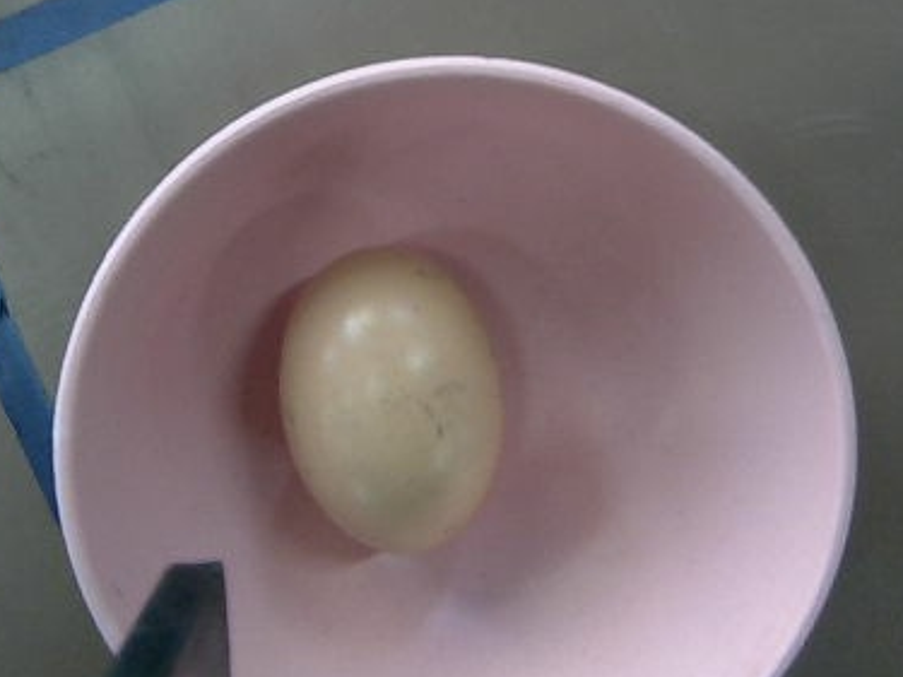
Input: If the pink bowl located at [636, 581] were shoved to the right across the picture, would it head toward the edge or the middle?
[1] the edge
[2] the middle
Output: 1
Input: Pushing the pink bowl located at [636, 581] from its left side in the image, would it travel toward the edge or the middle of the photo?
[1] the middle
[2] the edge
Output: 2
